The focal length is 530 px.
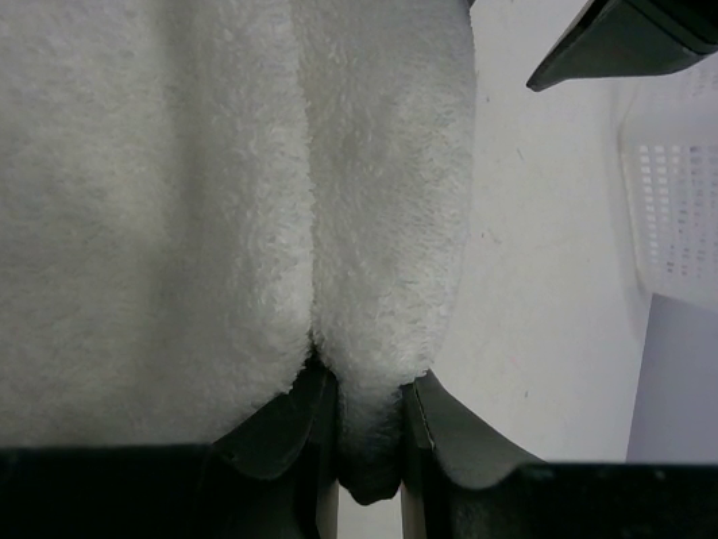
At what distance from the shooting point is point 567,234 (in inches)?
14.72

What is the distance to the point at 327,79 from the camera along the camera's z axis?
11.2 cm

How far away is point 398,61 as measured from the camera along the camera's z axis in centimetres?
11.0

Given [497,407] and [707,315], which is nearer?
[497,407]

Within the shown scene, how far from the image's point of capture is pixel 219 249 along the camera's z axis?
116 millimetres

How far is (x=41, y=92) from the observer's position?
0.105 metres

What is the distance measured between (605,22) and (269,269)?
0.086m

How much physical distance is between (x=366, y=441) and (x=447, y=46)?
0.279 feet

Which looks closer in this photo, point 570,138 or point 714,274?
point 570,138

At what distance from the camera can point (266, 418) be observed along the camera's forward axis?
9.1 centimetres

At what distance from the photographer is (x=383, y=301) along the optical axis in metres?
0.110

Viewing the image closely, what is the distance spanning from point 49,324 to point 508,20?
0.273 metres

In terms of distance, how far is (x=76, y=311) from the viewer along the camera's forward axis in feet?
0.367

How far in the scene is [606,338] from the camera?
0.467m

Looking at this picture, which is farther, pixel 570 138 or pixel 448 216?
pixel 570 138

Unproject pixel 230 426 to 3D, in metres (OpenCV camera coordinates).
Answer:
(-0.028, 0.034, 0.114)

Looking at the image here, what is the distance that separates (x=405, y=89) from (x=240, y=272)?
0.166ft

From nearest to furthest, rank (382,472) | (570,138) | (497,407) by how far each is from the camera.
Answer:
(382,472)
(497,407)
(570,138)

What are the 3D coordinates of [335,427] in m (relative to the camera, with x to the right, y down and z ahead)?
(-0.005, 0.033, 0.109)

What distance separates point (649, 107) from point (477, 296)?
311 millimetres

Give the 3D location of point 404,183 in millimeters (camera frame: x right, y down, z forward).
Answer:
(9, -18, 110)

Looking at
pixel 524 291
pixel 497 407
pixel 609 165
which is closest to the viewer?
pixel 497 407

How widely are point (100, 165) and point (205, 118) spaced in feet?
0.078
